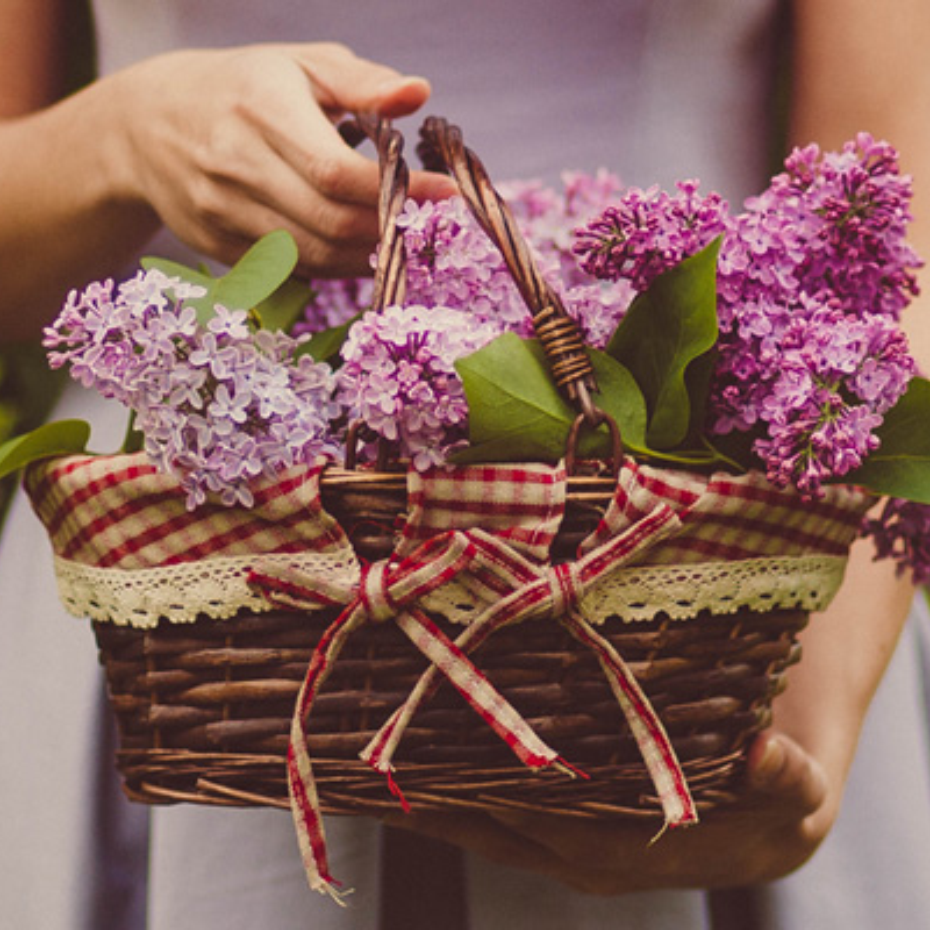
camera depth of the gingham ribbon bow @ [454, 661]:
83 cm
the lace trim @ [452, 605] depth value:
83 cm
the pink lilac cluster @ [791, 303] observed depth:
89 cm
